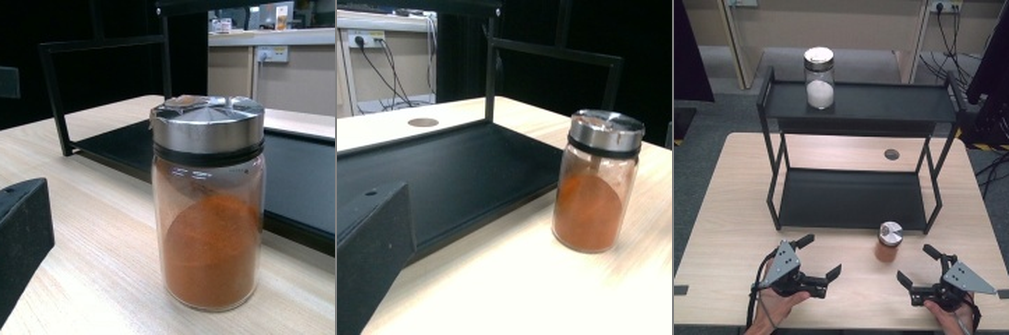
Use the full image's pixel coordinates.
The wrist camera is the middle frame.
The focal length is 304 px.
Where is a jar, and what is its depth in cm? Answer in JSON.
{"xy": [597, 190], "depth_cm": 22.5}
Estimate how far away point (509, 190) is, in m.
0.312
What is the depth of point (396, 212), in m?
0.083
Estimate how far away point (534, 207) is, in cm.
31.1
